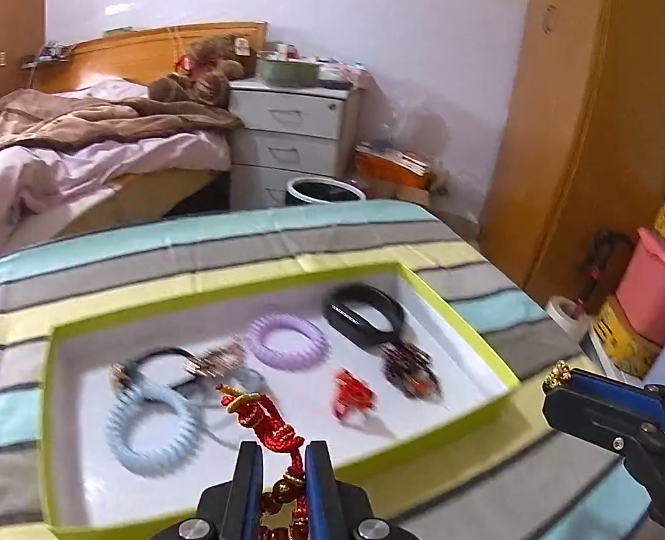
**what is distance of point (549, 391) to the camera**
0.148 m

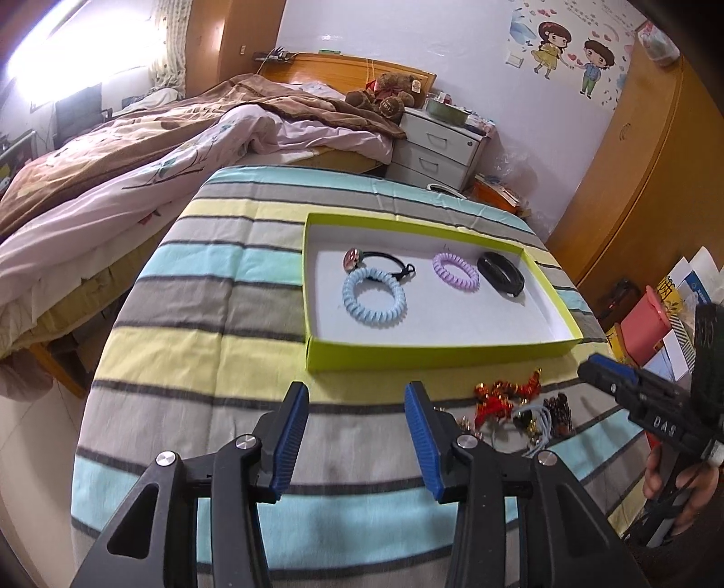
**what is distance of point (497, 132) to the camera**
1.230 m

